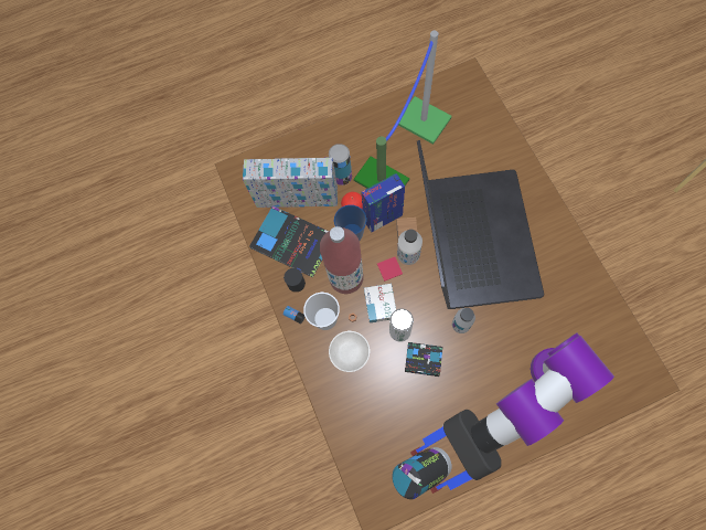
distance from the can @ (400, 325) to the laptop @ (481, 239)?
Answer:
0.35 meters
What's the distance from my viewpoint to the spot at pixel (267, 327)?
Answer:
2.13 meters
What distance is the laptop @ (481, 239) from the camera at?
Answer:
1.46 meters
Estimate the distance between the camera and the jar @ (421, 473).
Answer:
1.05 meters
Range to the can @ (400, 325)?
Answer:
1.28 meters
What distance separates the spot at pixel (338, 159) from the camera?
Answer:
1.42 meters
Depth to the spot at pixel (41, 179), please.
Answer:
2.37 meters
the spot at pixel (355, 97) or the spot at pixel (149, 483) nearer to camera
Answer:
The spot at pixel (149, 483)
